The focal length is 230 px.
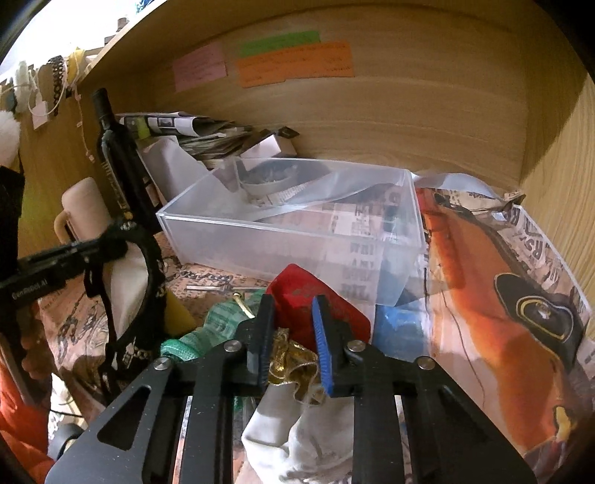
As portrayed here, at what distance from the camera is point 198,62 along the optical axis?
334mm

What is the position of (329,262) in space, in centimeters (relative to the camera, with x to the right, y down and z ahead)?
(3.1, 1.3, 18.4)

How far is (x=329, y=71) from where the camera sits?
0.29 m

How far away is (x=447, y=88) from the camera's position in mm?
229

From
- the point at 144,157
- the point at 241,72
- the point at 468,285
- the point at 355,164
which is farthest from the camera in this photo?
the point at 241,72

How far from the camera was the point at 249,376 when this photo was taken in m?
0.07

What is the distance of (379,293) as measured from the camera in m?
0.19

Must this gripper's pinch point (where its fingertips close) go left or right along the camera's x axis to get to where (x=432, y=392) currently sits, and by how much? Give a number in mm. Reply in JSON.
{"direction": "right", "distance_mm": 43}

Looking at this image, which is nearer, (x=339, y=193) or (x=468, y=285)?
(x=468, y=285)

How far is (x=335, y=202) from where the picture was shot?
1.113ft

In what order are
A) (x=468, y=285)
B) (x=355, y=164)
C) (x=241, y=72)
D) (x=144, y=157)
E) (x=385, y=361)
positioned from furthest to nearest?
1. (x=241, y=72)
2. (x=144, y=157)
3. (x=355, y=164)
4. (x=468, y=285)
5. (x=385, y=361)

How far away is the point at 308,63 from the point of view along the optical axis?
0.29 meters

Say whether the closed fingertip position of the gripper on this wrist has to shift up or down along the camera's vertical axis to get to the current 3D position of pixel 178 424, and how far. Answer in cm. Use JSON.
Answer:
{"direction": "down", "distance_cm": 1.9}

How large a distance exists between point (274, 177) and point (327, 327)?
0.30m

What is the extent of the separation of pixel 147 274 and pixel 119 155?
0.890 feet

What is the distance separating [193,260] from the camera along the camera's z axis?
26.0 cm

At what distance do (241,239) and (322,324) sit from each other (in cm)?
12.8

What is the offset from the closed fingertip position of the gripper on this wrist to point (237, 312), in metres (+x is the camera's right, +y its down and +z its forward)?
(-0.039, 0.009, 0.022)

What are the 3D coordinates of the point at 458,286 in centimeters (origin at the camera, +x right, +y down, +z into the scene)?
(17.4, 4.2, 19.1)

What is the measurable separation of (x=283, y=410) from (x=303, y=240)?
12.2 cm

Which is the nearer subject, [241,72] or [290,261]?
[290,261]

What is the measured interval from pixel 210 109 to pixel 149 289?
42.2 centimetres

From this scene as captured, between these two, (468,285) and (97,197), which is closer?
(468,285)

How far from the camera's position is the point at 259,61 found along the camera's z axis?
0.31 m

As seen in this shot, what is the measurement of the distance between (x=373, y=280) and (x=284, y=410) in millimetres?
121

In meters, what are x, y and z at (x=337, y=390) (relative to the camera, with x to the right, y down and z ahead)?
(0.014, 0.046, 0.062)

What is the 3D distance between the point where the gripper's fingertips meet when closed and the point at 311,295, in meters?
0.02
